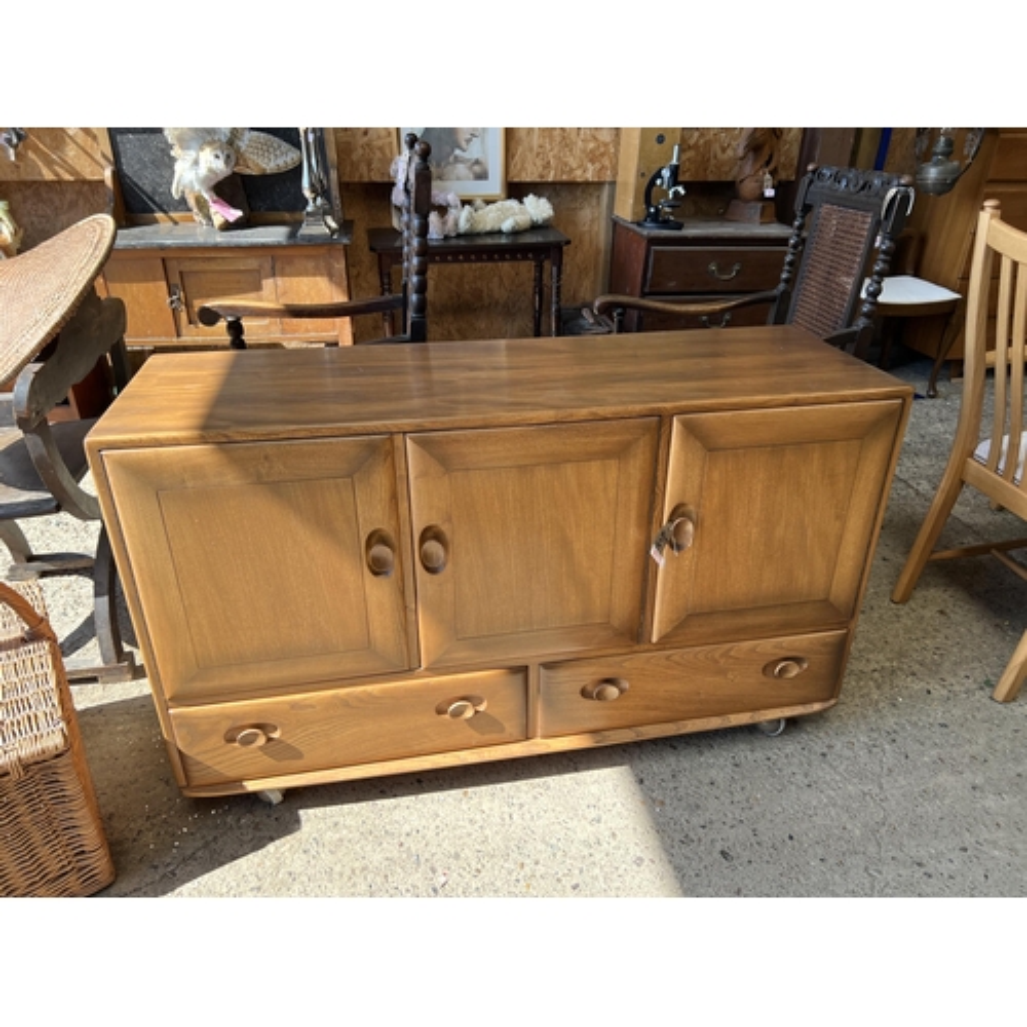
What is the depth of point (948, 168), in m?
3.447
